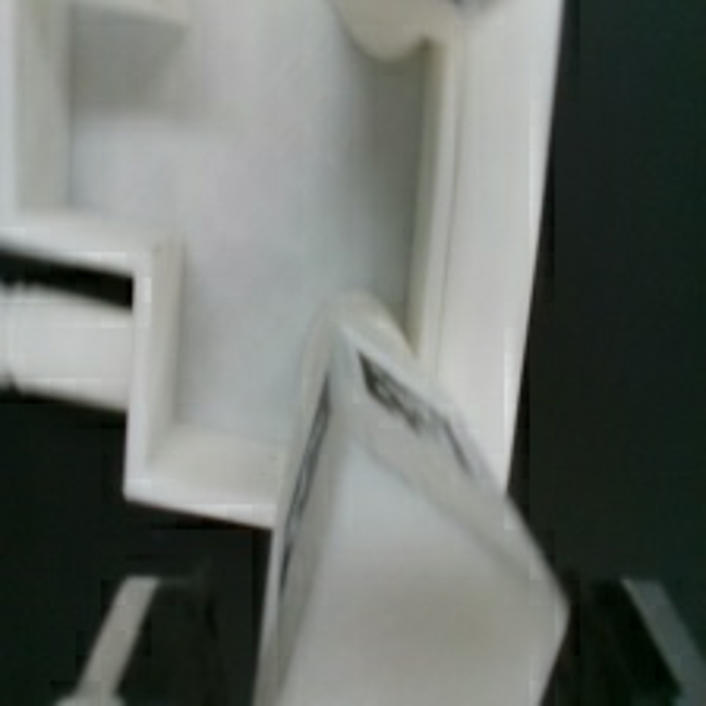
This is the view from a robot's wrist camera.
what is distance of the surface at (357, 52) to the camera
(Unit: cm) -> roughly 13.4 cm
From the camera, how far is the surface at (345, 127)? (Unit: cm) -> roughly 13.6 cm
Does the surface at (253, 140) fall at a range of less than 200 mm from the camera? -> yep
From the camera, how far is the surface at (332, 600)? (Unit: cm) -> roughly 6.2 cm
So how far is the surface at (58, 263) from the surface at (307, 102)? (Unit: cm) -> roughly 7.1 cm
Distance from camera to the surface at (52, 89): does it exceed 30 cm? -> nope
